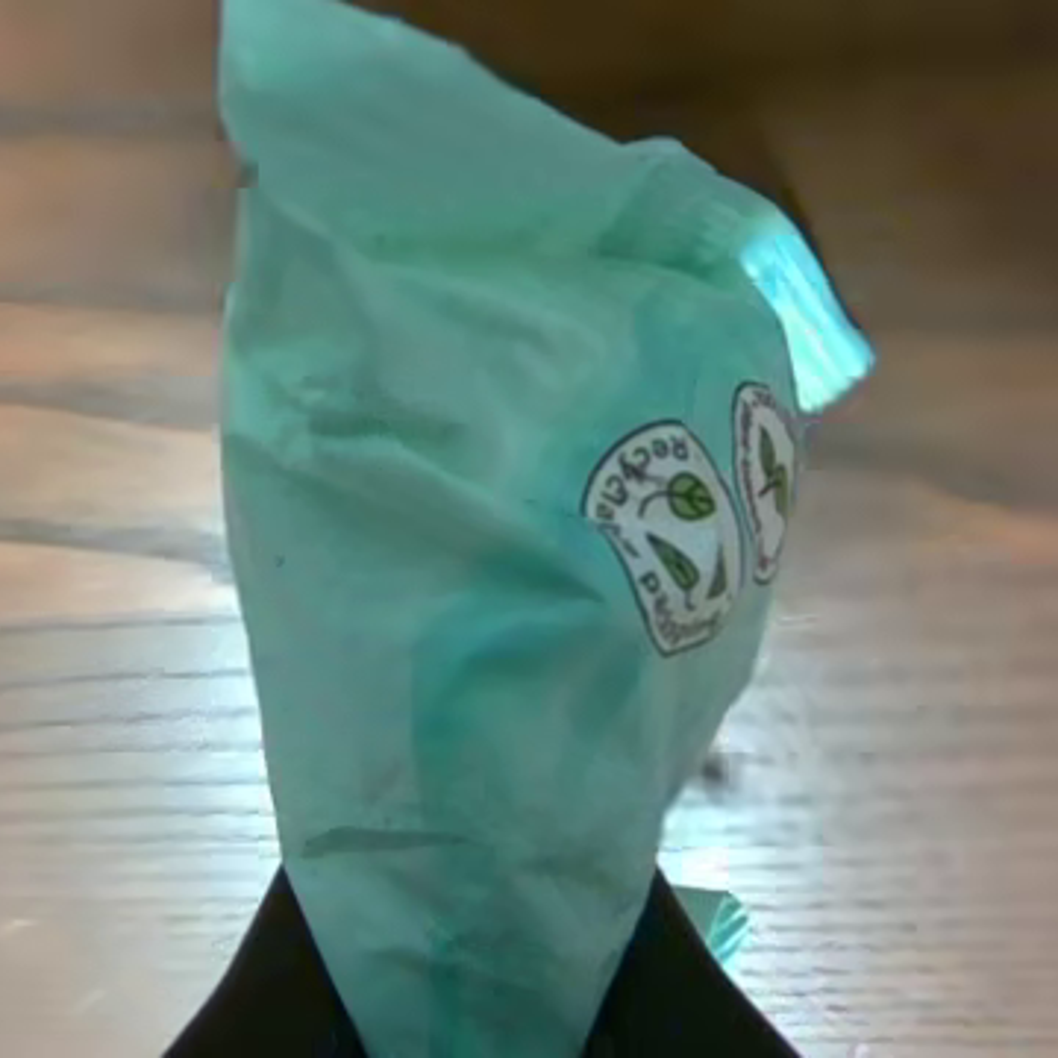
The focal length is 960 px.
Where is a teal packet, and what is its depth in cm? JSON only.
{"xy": [542, 339], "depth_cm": 7.3}
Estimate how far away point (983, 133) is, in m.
0.09
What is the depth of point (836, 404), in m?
0.10
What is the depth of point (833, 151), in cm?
9.3
